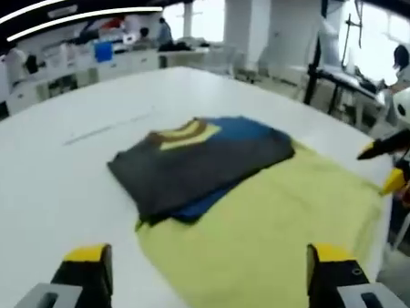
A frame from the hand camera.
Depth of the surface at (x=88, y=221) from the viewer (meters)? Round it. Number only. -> 0.21
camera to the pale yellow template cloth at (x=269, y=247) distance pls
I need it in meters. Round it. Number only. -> 0.19
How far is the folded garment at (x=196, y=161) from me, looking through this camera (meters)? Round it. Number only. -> 0.31
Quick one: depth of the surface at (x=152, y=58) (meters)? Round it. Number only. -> 2.23
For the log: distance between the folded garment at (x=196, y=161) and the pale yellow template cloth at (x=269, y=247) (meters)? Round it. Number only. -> 0.18
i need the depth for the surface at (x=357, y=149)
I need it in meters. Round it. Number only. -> 0.39
